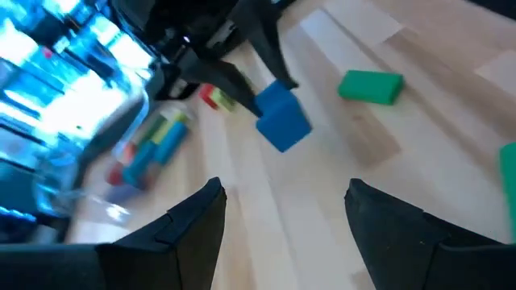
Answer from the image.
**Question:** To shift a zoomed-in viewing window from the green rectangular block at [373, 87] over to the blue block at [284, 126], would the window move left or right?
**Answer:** left

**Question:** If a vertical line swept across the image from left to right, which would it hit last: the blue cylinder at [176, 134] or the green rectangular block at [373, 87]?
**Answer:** the green rectangular block

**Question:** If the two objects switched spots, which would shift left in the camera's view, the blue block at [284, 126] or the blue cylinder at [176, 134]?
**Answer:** the blue block

